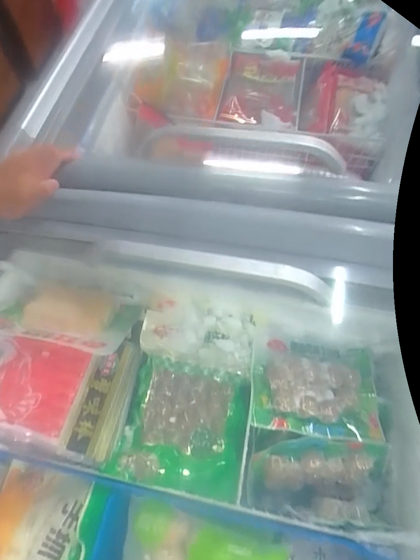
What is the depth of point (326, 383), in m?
0.50
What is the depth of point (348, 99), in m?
0.85
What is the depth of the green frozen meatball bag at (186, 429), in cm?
53.0
